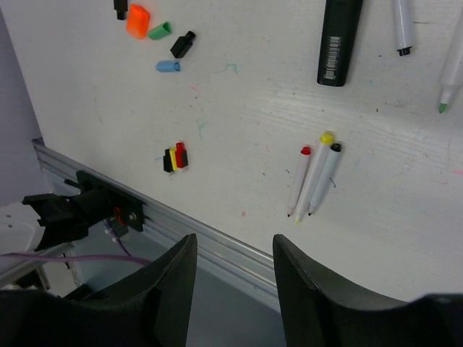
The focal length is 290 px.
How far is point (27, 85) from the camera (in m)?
0.602
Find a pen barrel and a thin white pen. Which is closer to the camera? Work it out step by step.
Pen barrel: at (341, 12), depth ≈ 20.9 cm
Thin white pen: at (302, 163), depth ≈ 28.9 cm
Comparison: 20.9 < 28.9
Closer to the camera: pen barrel
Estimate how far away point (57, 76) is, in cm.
51.3
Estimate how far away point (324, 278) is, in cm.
8.4
